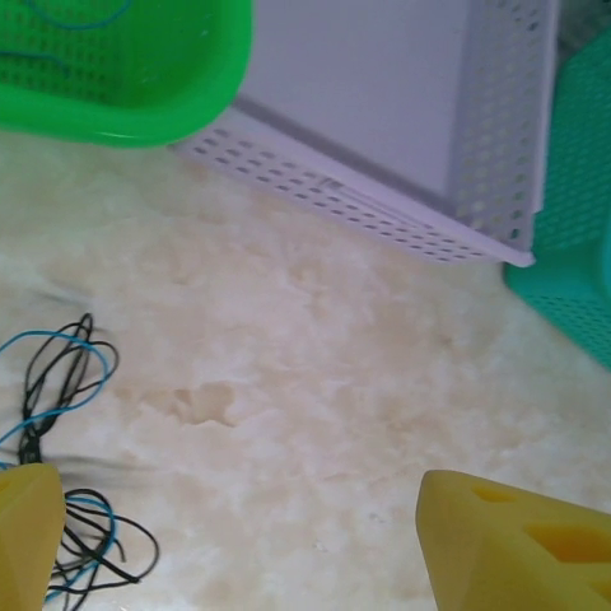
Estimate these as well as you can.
1. Splitting the image down the middle and listing items per half, on which half's list, right or left, does the green basket at (145, 79) appear?
(1) left
(2) right
1
2. If you stood in front of the camera looking at it, would the green basket at (145, 79) be on your left?
(1) no
(2) yes
1
